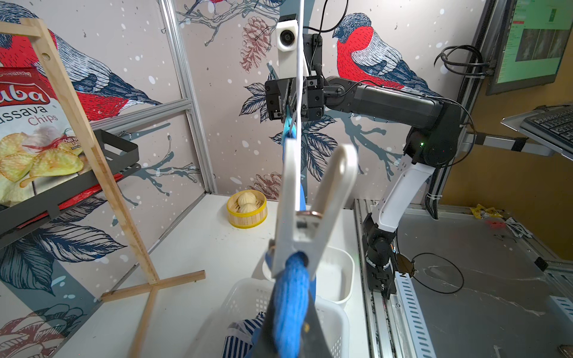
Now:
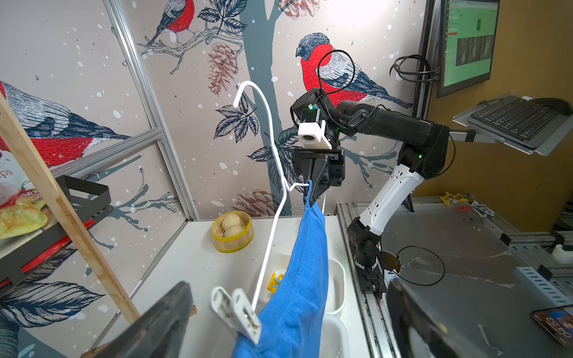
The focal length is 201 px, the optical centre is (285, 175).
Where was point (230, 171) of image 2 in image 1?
[251, 150]
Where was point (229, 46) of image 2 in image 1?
[265, 21]
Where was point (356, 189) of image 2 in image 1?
[377, 186]
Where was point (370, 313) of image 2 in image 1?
[375, 311]
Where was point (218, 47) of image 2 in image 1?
[253, 21]
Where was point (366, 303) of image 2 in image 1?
[372, 300]
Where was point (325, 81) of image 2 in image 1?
[360, 67]
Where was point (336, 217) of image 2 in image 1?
[352, 212]
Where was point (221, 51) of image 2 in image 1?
[256, 26]
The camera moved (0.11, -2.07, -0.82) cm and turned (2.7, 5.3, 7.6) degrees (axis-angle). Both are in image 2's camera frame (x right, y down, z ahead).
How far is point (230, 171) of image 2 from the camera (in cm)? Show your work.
In image 1: (251, 150)
Lens distortion: small
Without the rotation = (251, 150) rotated by (-2.7, -5.3, -7.6) degrees = (229, 165)
Parallax in y = 165 - 171 = -6 px, too small to triangulate
Depth ≈ 92.1 cm
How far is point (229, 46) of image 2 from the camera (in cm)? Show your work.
In image 1: (265, 21)
Lens distortion: small, but non-square pixels can throw off triangulation
Depth ≈ 70.6 cm
